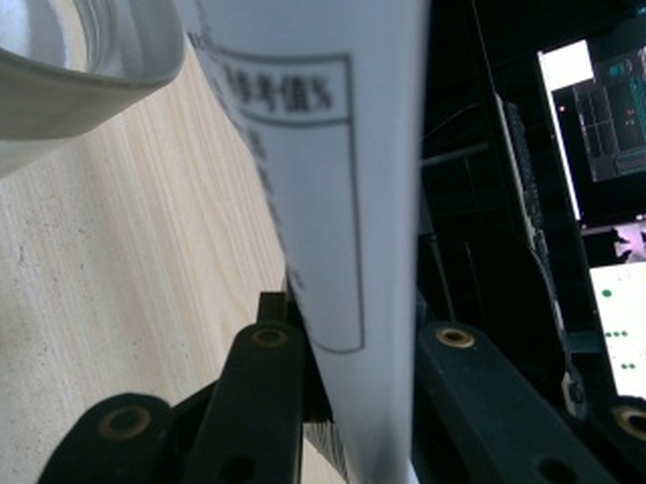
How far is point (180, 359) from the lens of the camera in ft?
0.745

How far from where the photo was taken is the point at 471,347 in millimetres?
75

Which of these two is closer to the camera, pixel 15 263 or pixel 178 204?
pixel 15 263

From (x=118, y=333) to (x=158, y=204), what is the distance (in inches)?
2.90

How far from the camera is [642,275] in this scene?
5.540 feet

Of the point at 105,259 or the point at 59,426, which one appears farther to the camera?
the point at 105,259

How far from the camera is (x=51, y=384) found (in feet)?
0.551

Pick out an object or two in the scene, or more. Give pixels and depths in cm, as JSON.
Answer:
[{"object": "white pouch", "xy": [324, 152], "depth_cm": 4.4}]

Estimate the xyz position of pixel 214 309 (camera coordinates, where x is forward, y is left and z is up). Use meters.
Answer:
(0.258, 0.064, -0.040)

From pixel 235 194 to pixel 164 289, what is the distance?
0.094 metres

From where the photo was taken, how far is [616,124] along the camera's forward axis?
5.332ft

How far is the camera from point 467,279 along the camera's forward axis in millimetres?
1495

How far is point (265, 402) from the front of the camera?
0.060 meters

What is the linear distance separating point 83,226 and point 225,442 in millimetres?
174

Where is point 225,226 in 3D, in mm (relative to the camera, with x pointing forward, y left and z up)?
(283, 64, 10)

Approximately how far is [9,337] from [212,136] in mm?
177

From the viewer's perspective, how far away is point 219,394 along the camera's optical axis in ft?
0.203

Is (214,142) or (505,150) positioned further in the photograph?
(505,150)
